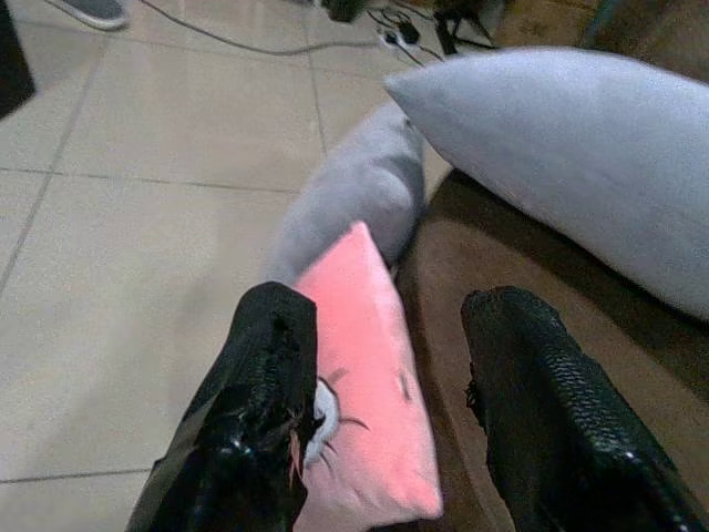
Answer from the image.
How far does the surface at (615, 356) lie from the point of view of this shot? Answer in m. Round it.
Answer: 0.36 m
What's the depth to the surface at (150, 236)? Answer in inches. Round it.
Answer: 33 in
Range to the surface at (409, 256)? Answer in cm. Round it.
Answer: 48 cm
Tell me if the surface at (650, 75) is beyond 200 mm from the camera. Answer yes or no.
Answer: yes
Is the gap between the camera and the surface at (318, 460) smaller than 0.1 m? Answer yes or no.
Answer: no
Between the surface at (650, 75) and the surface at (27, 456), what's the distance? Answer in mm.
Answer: 816 mm
